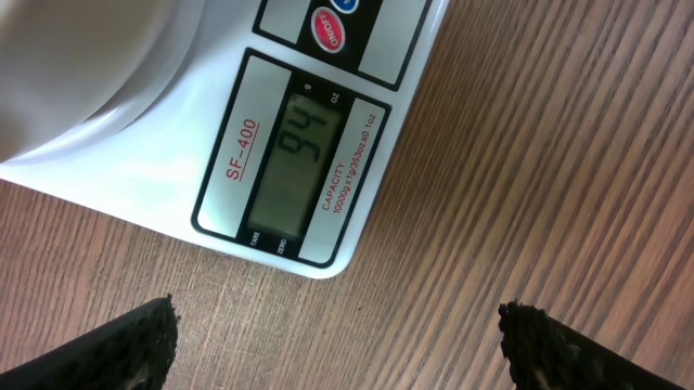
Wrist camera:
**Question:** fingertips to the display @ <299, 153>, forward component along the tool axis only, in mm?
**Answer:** 52 mm

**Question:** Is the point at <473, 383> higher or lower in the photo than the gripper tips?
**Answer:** lower

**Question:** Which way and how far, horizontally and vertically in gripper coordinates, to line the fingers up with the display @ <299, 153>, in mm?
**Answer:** 17 mm left, 29 mm up

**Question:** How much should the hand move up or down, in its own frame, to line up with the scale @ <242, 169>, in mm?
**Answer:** 25 mm up

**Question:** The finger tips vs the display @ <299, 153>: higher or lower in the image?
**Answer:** lower

